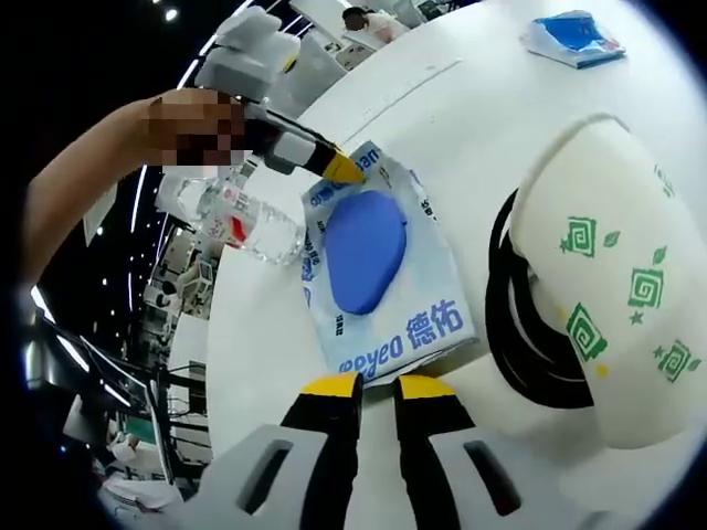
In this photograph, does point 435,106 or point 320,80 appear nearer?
point 435,106

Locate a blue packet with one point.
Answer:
[576, 38]

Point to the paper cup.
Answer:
(603, 275)

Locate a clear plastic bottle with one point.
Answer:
[238,221]

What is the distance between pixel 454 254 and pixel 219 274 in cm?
65.5

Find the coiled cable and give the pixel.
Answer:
(515, 330)

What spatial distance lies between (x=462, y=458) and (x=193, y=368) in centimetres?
208.0

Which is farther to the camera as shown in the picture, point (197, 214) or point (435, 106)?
point (435, 106)

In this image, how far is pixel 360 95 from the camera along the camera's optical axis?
0.38 metres

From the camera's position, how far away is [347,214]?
0.665 feet

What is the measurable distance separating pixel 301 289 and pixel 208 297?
13.896 ft

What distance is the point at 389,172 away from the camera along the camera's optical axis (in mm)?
188

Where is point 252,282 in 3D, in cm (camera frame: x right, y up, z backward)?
(-20.1, -2.2, -34.8)

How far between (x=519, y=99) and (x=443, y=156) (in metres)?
0.10

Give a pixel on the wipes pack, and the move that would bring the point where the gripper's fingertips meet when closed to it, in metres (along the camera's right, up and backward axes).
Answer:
[380, 269], offset (-0.007, 0.054, -0.029)

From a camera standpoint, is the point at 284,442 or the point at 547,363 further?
the point at 547,363

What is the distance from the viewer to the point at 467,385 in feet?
0.35

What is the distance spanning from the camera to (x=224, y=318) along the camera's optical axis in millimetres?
402

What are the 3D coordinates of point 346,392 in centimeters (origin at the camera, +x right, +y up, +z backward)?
(-1.1, -5.1, -8.6)

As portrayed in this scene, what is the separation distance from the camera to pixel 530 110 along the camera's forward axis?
0.13 meters

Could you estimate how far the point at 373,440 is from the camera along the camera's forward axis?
126mm

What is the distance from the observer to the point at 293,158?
168 millimetres
